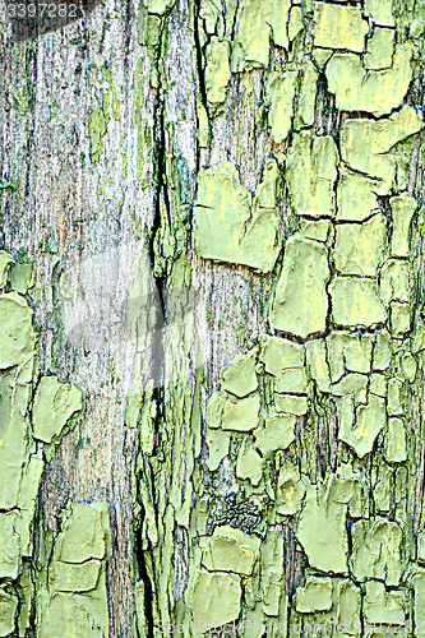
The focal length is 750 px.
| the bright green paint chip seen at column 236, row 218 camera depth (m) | 0.167 |
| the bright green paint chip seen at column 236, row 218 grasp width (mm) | 19 |
